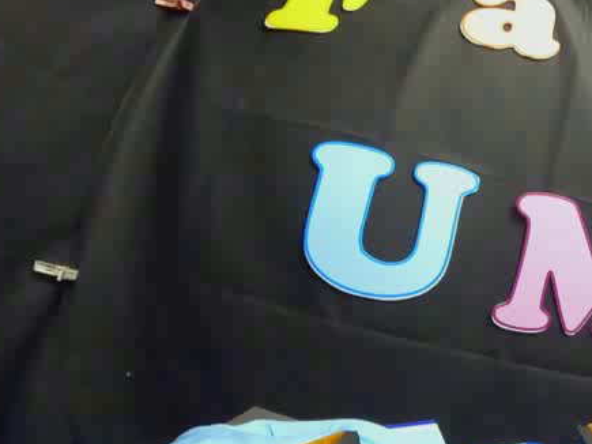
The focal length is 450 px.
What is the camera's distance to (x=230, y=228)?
2.781 feet

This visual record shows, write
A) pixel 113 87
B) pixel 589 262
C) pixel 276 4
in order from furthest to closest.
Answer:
pixel 276 4 > pixel 113 87 > pixel 589 262

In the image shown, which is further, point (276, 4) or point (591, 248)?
point (276, 4)

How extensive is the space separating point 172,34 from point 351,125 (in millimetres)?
487

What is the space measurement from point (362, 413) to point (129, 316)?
0.51 meters

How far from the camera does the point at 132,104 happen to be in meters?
0.86

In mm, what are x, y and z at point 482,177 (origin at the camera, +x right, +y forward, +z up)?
(342, 776, 99)

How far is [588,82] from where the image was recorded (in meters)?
0.76

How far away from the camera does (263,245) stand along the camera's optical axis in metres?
0.83

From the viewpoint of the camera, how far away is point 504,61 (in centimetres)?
80.4

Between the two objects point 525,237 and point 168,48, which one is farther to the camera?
point 168,48

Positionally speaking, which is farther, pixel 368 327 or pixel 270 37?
pixel 270 37

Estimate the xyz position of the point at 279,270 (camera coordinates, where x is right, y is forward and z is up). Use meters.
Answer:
(-0.032, 0.818, -0.099)

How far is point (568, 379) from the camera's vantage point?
0.68 m

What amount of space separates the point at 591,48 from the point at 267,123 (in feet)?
2.39

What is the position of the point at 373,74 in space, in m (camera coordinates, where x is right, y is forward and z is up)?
(0.135, 0.845, 0.339)

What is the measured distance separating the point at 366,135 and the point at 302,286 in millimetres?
340

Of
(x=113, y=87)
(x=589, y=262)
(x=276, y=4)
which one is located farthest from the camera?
(x=276, y=4)

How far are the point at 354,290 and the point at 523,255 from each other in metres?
0.32

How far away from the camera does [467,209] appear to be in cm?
77.3

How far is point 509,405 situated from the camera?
27.53 inches

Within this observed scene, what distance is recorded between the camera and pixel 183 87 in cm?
91.3

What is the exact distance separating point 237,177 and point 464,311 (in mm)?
514
